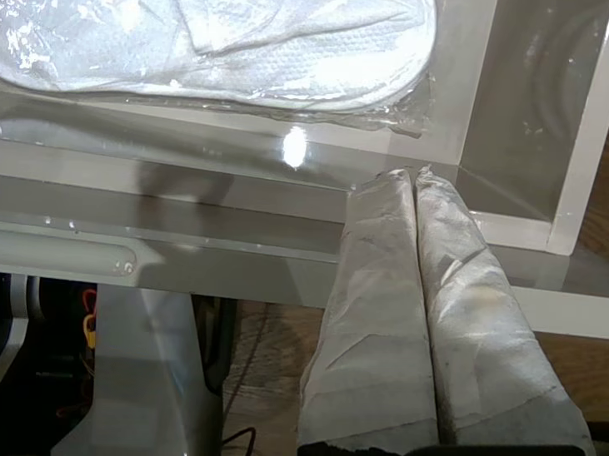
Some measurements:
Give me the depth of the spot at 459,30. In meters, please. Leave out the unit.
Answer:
0.366
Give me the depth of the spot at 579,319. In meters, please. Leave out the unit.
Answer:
0.203
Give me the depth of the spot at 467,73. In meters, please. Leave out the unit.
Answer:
0.374
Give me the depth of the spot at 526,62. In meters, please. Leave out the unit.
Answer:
0.305
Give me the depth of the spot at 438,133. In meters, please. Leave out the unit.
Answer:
0.386
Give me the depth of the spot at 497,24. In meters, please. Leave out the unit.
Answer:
0.354
